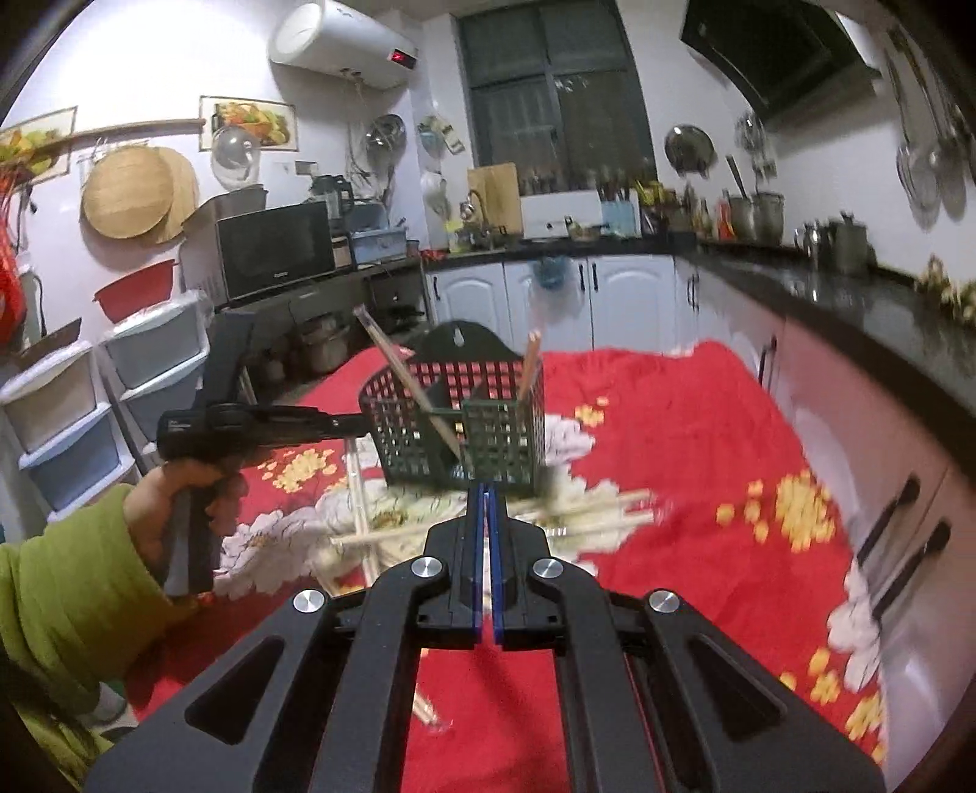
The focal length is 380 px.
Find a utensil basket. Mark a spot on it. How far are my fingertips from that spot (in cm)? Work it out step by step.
Where the fingertips would meet: at (488, 503), depth ≈ 12.9 cm
Utensil basket: at (469, 376), depth ≈ 39.7 cm
Ahead = object depth - fingertip depth = 39.7 - 12.9 = 26.8 cm
Right of the fingertips ≈ -1.7 cm
Down from the fingertips ≈ -6.2 cm
Straight-line distance = sqrt(ahead^2 + right^2 + down^2) = sqrt(26.8^2 + (-1.7)^2 + (-6.2)^2) = 27.6 cm
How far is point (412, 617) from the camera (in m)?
0.07
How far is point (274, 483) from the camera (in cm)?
42.8
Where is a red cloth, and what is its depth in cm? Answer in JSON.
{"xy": [693, 430], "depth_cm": 39.0}
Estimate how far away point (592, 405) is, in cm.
49.0
